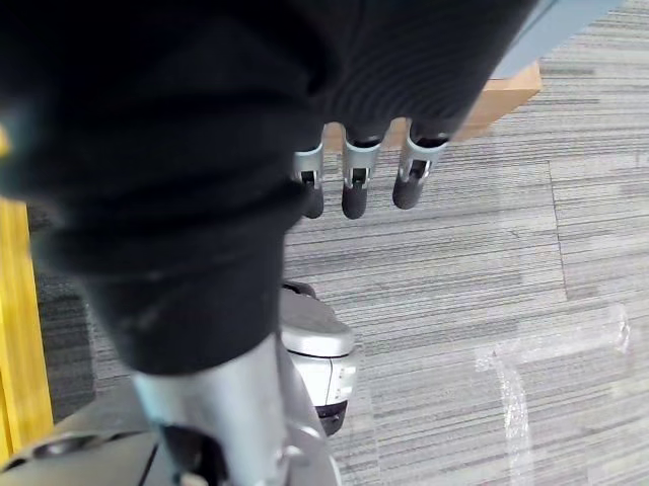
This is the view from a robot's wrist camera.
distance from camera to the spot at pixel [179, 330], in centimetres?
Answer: roughly 7.4 centimetres
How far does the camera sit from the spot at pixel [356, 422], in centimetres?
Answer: roughly 59.8 centimetres
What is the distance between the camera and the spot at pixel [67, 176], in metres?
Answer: roughly 0.064 metres
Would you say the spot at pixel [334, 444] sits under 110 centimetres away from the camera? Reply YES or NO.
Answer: YES
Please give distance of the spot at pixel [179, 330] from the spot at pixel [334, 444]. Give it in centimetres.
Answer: roughly 61.8 centimetres
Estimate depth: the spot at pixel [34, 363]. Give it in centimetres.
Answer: roughly 39.3 centimetres
